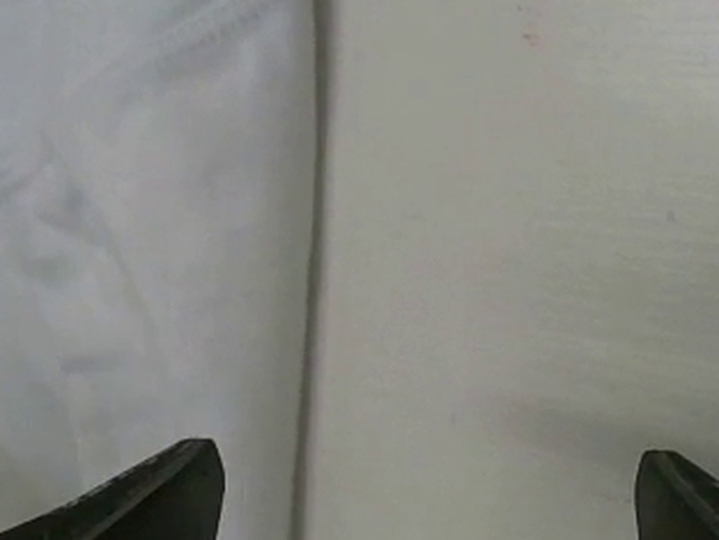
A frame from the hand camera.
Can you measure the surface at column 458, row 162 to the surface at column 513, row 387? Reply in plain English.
They're about 2.6 inches apart.

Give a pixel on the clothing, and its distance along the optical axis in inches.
column 122, row 196, 13.3 inches

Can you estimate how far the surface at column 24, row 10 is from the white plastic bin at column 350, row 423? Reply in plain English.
I don't see a white plastic bin.

